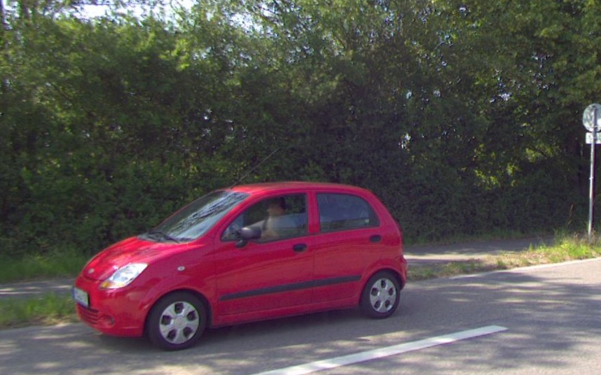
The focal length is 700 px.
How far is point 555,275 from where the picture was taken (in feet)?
35.3

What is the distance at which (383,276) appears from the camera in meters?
7.65

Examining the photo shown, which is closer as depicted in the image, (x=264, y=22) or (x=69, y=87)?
(x=69, y=87)

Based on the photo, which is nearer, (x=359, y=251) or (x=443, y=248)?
(x=359, y=251)

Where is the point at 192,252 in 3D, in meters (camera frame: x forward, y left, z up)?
(6.62, 0.97, -0.58)

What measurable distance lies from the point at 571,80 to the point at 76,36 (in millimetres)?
11766

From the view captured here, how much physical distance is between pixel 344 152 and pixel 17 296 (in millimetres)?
8342

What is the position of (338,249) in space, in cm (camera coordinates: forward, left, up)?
(731, -41, -62)

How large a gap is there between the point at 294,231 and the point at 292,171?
8.43 metres

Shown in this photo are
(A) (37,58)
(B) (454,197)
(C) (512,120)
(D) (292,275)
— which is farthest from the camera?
(C) (512,120)

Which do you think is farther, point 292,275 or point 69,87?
point 69,87

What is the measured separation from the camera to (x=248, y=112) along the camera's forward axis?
15.4 m

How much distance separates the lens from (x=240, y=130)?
15247 millimetres

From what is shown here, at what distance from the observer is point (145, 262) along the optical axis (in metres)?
6.72

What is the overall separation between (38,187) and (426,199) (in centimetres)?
879

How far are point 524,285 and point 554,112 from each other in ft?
29.4

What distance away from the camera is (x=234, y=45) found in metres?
15.8

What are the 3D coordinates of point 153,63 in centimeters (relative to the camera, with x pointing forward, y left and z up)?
(1406, 286, 236)

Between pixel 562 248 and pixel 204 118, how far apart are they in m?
7.99

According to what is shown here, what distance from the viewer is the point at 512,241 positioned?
16812 mm

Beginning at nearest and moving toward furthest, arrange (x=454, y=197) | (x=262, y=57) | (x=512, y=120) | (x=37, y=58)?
(x=37, y=58) → (x=262, y=57) → (x=454, y=197) → (x=512, y=120)

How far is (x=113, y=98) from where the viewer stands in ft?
46.5

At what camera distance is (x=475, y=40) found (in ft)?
59.1
